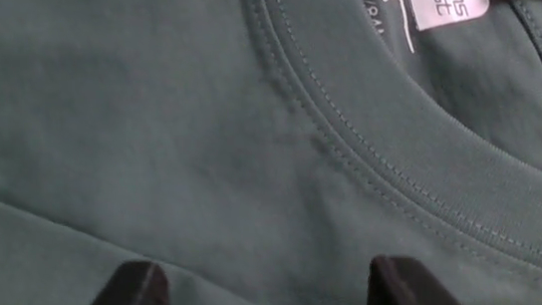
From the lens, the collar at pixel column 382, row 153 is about 22.7 centimeters away.
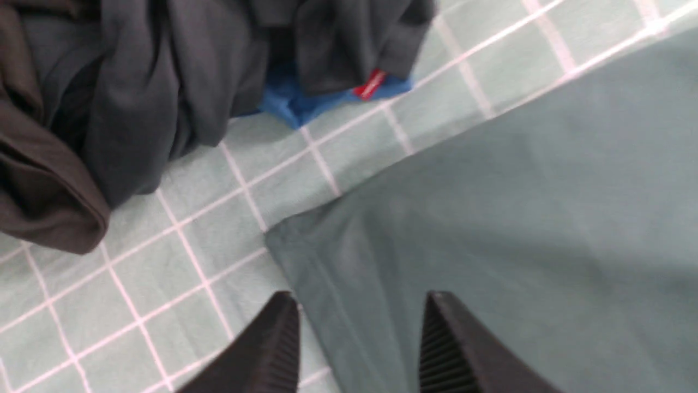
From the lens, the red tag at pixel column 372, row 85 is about 27.2 centimeters away.
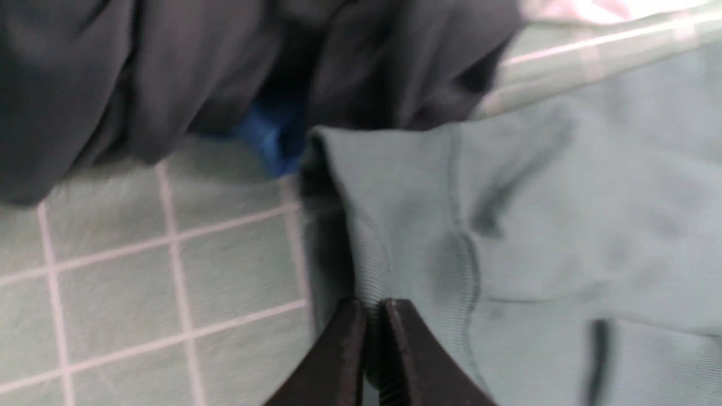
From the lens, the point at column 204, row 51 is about 17.0 centimeters away.
